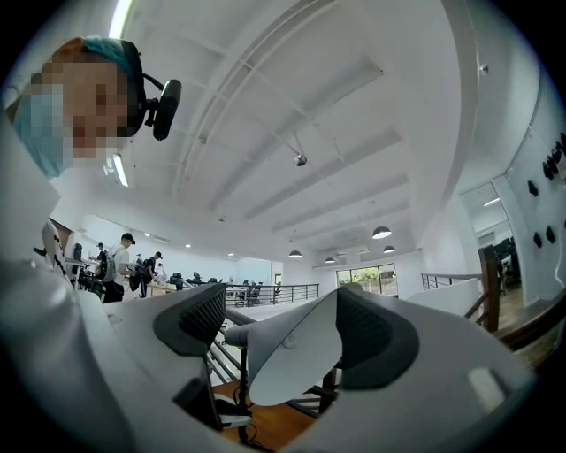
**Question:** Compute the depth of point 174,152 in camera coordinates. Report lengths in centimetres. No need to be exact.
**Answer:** The depth is 238 centimetres.

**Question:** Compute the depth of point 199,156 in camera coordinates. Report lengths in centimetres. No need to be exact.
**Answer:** The depth is 249 centimetres.

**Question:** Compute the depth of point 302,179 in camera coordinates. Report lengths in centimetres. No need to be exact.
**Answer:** The depth is 340 centimetres.

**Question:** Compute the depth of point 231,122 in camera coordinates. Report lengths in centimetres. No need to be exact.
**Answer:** The depth is 200 centimetres.

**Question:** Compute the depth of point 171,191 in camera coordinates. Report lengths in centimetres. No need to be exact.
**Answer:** The depth is 356 centimetres.

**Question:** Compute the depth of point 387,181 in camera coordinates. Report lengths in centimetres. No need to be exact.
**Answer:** The depth is 311 centimetres.

